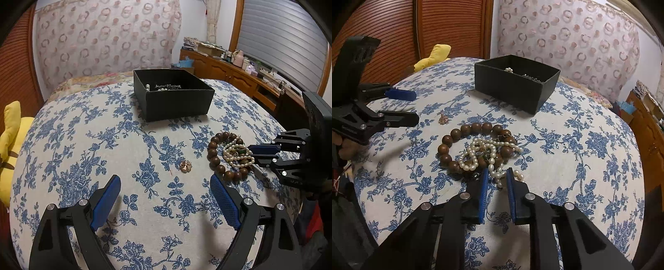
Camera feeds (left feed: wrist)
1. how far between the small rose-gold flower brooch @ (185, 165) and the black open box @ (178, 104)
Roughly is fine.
4 inches
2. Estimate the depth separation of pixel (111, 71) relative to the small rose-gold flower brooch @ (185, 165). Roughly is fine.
60 inches
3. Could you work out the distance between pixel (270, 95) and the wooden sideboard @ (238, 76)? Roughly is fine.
16 inches
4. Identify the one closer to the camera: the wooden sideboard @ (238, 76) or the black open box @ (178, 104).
the black open box
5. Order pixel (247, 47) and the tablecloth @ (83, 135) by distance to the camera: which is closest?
the tablecloth @ (83, 135)
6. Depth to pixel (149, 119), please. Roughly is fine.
8 inches
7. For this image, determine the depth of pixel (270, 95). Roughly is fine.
38 inches
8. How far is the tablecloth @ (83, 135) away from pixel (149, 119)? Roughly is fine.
5 inches
